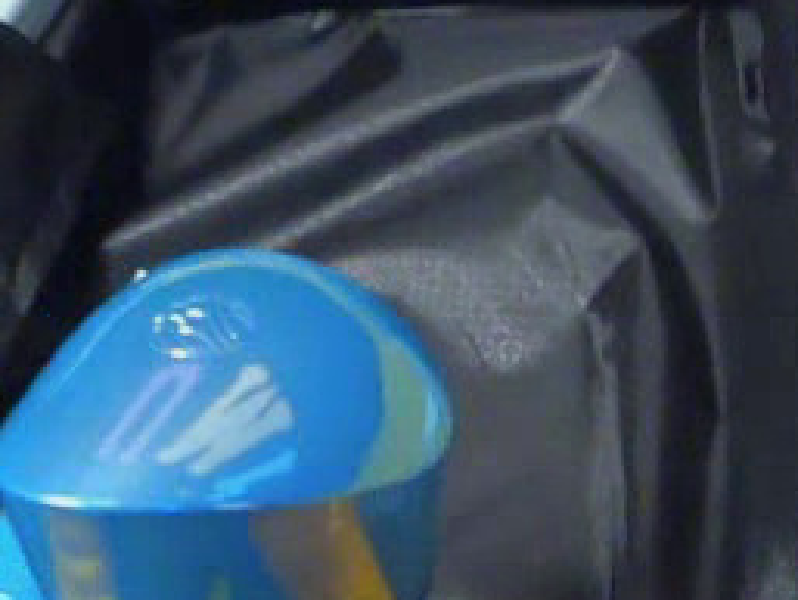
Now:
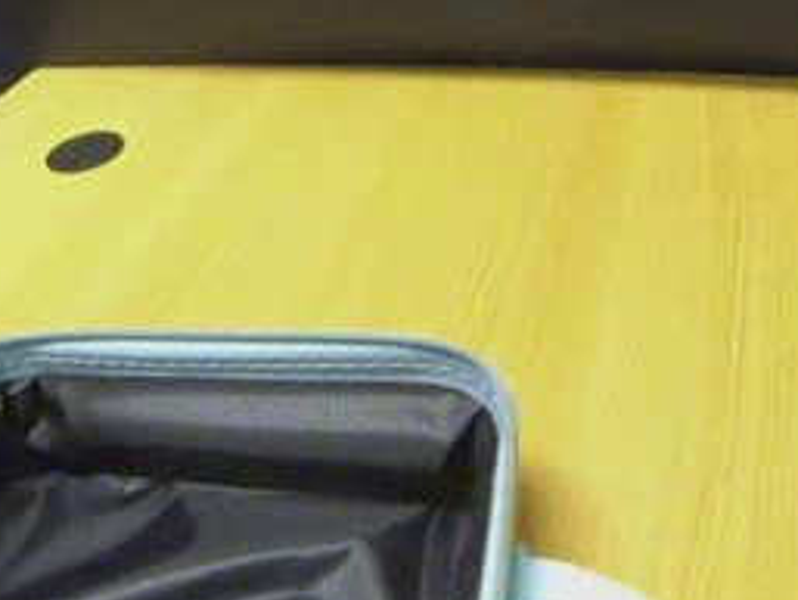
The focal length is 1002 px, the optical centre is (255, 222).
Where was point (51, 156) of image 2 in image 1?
out of view
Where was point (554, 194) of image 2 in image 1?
out of view
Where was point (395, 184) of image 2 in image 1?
out of view
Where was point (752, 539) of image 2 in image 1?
out of view
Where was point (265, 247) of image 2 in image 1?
out of view
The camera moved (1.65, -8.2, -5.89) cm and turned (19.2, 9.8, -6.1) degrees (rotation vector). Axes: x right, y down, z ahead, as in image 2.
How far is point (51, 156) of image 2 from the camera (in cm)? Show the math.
Match in image 1: out of view, so can't triangulate
Depth by eye ≈ 70.0 cm
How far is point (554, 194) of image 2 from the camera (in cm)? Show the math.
Match in image 1: out of view, so can't triangulate
Depth by eye ≈ 54.5 cm
